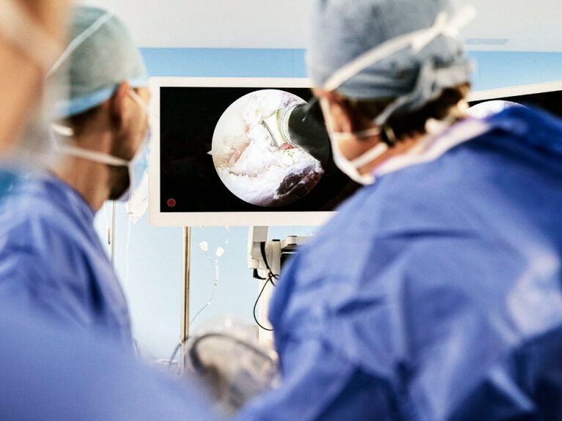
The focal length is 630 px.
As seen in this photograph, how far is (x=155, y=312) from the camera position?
4170 mm

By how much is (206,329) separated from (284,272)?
0.47 feet

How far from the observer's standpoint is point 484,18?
4.19 metres

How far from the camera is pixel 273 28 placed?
167 inches

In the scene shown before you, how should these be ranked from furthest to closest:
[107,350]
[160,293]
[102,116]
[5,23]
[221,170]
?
[160,293], [221,170], [102,116], [5,23], [107,350]

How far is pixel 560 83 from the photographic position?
2.00 metres

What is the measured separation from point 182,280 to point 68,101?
1145 mm

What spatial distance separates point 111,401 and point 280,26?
4.16m

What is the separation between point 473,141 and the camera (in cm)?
90

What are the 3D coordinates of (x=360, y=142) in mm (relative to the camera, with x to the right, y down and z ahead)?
(136, -117, 1084)

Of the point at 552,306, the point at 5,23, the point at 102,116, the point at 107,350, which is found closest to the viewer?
the point at 107,350

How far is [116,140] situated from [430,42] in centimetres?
53

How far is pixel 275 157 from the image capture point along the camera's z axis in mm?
1950

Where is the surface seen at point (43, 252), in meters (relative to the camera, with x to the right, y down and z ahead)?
(-0.30, 0.05, 0.78)

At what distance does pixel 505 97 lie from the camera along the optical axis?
2.09m

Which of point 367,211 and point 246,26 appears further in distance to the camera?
point 246,26

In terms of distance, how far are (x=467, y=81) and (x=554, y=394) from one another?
1.71 ft

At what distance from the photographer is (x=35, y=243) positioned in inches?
31.0

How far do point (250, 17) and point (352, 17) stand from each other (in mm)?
3206

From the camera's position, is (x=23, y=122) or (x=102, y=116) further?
(x=102, y=116)

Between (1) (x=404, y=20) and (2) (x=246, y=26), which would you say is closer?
(1) (x=404, y=20)

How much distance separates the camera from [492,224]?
0.78 metres

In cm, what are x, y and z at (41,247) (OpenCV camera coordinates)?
(-30, 5, 79)
